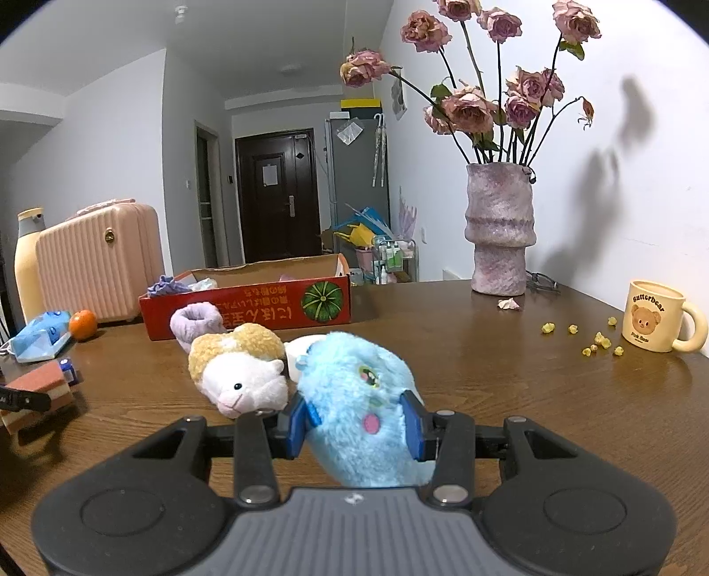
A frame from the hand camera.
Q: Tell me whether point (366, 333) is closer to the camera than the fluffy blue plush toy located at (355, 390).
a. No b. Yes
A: a. No
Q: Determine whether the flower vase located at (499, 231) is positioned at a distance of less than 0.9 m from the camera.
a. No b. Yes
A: b. Yes
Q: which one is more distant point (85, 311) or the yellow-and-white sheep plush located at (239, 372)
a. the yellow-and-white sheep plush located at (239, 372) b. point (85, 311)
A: b. point (85, 311)
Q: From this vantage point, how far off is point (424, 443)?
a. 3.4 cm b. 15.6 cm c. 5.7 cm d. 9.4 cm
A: d. 9.4 cm
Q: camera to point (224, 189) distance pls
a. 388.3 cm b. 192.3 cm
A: a. 388.3 cm
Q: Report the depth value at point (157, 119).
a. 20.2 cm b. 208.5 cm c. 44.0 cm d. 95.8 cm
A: b. 208.5 cm
